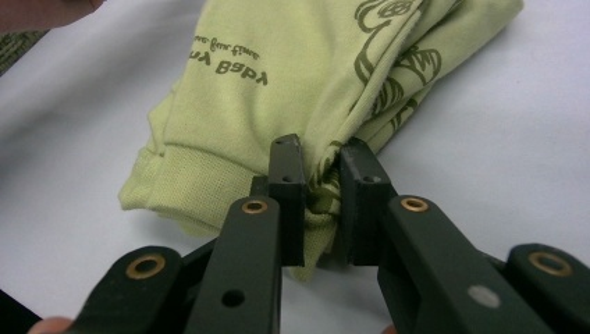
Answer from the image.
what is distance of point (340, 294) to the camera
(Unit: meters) Approximately 0.105 meters
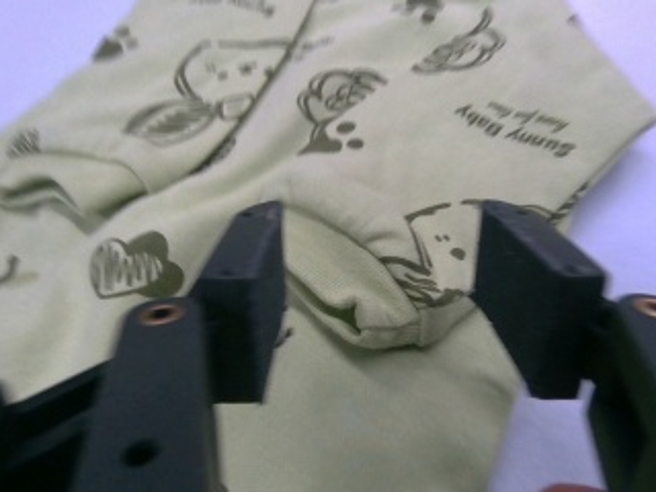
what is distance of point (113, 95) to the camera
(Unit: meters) Approximately 0.200 meters
